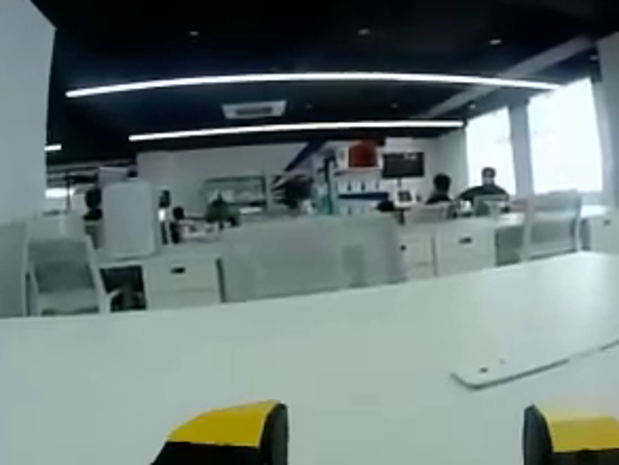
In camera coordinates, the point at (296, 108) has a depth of 17.7 feet.
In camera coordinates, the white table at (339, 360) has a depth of 1.9 feet.
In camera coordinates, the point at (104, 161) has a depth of 18.2 feet.
